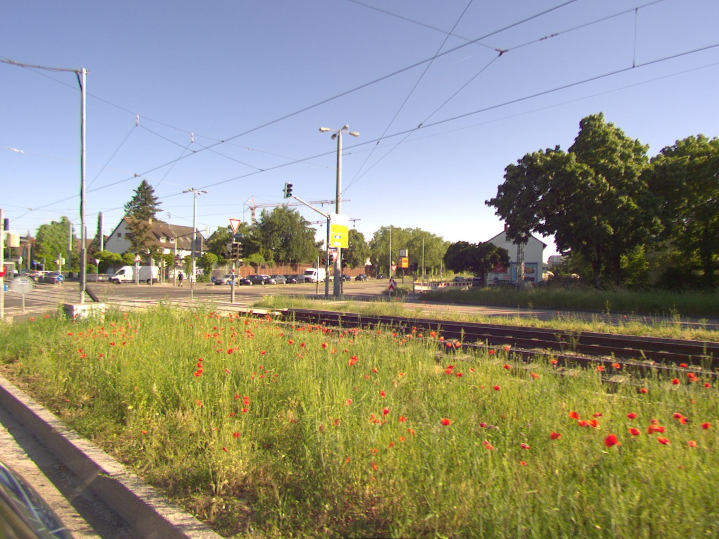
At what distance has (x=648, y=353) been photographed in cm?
787

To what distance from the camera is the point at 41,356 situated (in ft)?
23.9

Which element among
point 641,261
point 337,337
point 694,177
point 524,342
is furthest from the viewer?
point 641,261

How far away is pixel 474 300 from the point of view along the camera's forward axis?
30.1m

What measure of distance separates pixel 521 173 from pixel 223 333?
85.2 feet

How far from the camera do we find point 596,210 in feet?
96.7

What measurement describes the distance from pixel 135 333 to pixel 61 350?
1.06 metres

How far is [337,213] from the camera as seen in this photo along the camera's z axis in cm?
3498

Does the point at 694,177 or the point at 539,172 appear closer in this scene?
the point at 539,172

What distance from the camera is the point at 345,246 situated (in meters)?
35.0

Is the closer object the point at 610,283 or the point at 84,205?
the point at 84,205

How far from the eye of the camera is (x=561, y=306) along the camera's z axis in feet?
80.7

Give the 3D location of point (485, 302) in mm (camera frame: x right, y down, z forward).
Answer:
(8194, 2059, 28898)

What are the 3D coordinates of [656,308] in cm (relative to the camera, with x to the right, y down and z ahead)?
(1417, 181, 2083)

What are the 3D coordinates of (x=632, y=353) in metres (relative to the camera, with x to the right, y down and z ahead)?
(5.01, 1.50, 8.02)

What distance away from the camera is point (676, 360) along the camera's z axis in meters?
7.63

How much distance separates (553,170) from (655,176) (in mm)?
8122

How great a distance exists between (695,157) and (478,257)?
59.4 feet

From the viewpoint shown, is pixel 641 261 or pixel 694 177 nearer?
pixel 694 177

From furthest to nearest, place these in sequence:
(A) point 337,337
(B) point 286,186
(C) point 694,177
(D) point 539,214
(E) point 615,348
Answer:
(C) point 694,177 → (D) point 539,214 → (B) point 286,186 → (A) point 337,337 → (E) point 615,348

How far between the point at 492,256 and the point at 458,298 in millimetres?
11944

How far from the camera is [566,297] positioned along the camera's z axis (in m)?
24.3

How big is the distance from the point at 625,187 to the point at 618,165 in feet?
9.06
